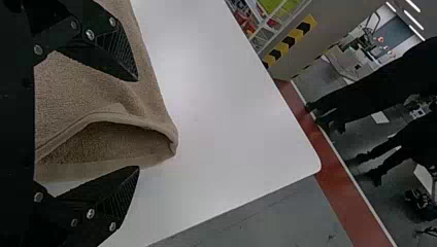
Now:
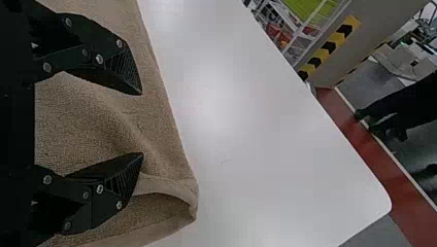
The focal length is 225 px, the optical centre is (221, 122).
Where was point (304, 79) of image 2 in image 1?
[264, 70]
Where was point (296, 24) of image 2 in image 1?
[262, 15]
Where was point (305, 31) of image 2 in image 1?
[269, 23]
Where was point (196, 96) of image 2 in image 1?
[173, 64]
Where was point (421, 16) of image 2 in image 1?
[367, 26]
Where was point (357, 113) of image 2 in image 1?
[307, 106]
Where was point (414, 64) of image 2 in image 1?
[358, 67]
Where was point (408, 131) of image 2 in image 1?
[346, 124]
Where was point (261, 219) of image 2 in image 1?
[223, 164]
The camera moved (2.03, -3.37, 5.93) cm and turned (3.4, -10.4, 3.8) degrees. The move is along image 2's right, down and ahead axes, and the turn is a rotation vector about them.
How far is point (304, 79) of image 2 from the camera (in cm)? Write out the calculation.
Match in image 1: (264, 70)
Lens distortion: small
Without the rotation = (264, 70) rotated by (-3.4, 10.4, -3.8) degrees = (304, 77)
Parallax in y = 77 - 79 = -2 px, too small to triangulate
Depth by eye ~ 244.9 cm
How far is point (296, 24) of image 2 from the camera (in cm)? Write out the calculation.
Match in image 1: (262, 15)
Lens distortion: small
Without the rotation = (262, 15) rotated by (-3.4, 10.4, -3.8) degrees = (297, 22)
Parallax in y = 22 - 24 = -2 px, too small to triangulate
Depth by eye ~ 212.1 cm
